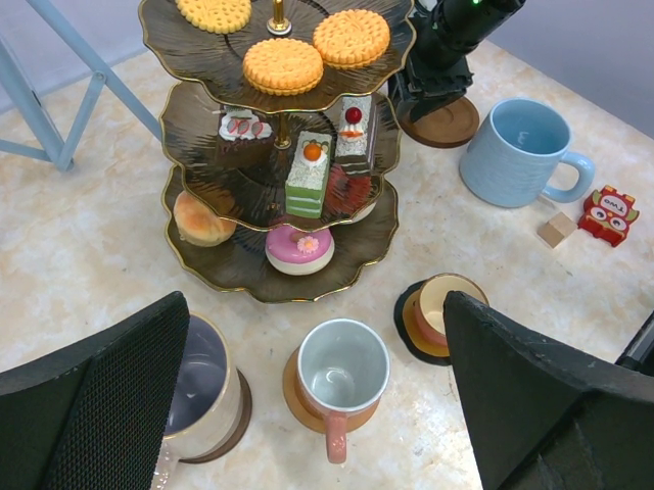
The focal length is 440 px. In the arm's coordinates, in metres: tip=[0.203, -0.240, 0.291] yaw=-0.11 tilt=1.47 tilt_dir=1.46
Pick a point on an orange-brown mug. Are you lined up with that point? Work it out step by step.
Orange-brown mug: at (427, 293)
Going straight down, the gripper lands at: (300, 448)
Error right in the image ≈ 0.111 m
Error up in the image ≈ 0.120 m
Image right, in the arm's axes = (cos(yaw), sin(yaw)) = (cos(-0.11), sin(-0.11)) = (0.994, -0.110)
Image up, in the arm's axes = (-sin(yaw), cos(yaw)) = (0.110, 0.994)
Move = error right * image right + error up * image up = 0.111 * (0.994, -0.110) + 0.120 * (0.110, 0.994) = (0.124, 0.107) m
New position = tip + move = (0.203, -0.240) + (0.124, 0.107) = (0.327, -0.133) m
Distance to move = sqrt(0.124^2 + 0.107^2) = 0.164 m
Lined up (within 0.02 m)? 0.164 >= 0.02, so no
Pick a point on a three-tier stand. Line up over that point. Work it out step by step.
Three-tier stand: at (237, 188)
Going straight down, the gripper lands at: (300, 448)
Error right in the image ≈ -0.059 m
Error up in the image ≈ 0.175 m
Image right, in the arm's axes = (cos(yaw), sin(yaw)) = (cos(-0.11), sin(-0.11)) = (0.994, -0.110)
Image up, in the arm's axes = (-sin(yaw), cos(yaw)) = (0.110, 0.994)
Move = error right * image right + error up * image up = -0.059 * (0.994, -0.110) + 0.175 * (0.110, 0.994) = (-0.039, 0.180) m
New position = tip + move = (0.203, -0.240) + (-0.039, 0.180) = (0.164, -0.060) m
Distance to move = sqrt((-0.039)^2 + 0.180^2) = 0.184 m
Lined up before the move (within 0.02 m)? 0.184 >= 0.02, so no
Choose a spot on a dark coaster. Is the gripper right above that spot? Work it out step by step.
Dark coaster: at (430, 352)
Going straight down, the gripper lands at: (300, 448)
Error right in the image ≈ 0.122 m
Error up in the image ≈ 0.085 m
Image right, in the arm's axes = (cos(yaw), sin(yaw)) = (cos(-0.11), sin(-0.11)) = (0.994, -0.110)
Image up, in the arm's axes = (-sin(yaw), cos(yaw)) = (0.110, 0.994)
Move = error right * image right + error up * image up = 0.122 * (0.994, -0.110) + 0.085 * (0.110, 0.994) = (0.131, 0.071) m
New position = tip + move = (0.203, -0.240) + (0.131, 0.071) = (0.334, -0.169) m
Distance to move = sqrt(0.131^2 + 0.071^2) = 0.149 m
Lined up (within 0.02 m)? 0.149 >= 0.02, so no
